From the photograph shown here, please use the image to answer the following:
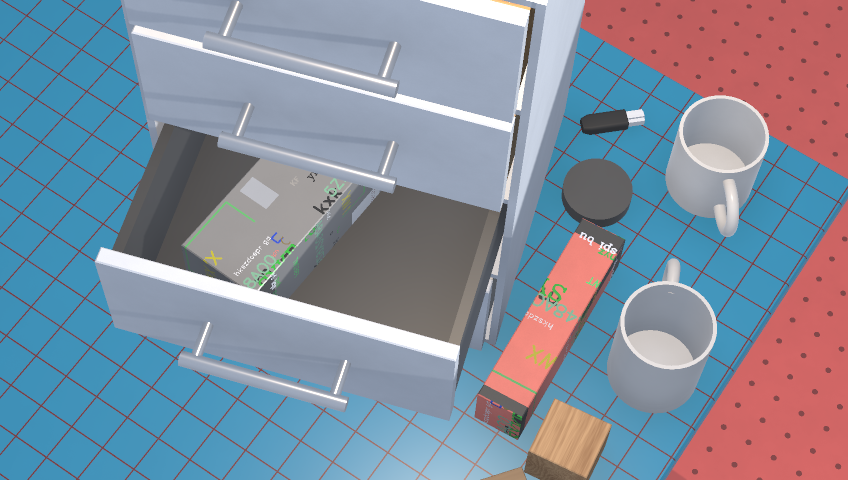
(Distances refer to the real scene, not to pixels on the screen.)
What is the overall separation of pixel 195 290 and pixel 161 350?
247 millimetres

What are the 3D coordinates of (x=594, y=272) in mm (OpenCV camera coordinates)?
(137, 26, 1437)

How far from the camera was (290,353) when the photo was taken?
126.6 centimetres

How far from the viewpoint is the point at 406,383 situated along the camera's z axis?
1253mm

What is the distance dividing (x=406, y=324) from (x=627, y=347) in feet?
0.570

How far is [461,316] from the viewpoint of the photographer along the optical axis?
1.233 meters

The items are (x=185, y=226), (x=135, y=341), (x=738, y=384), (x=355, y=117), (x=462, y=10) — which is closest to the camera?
(x=462, y=10)

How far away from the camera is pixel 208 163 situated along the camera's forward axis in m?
1.383

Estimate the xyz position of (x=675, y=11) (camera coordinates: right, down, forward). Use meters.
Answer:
(0.373, -0.339, 2.658)

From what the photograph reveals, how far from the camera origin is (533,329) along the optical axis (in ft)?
4.635

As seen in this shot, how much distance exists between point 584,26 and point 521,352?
131.2 centimetres

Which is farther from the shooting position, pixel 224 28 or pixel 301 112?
pixel 301 112

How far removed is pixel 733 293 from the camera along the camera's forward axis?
1.486 meters

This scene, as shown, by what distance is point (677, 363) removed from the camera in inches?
57.15

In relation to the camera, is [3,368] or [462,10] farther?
[3,368]

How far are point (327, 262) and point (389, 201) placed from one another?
0.070 metres

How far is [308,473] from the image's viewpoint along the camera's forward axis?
1405 mm
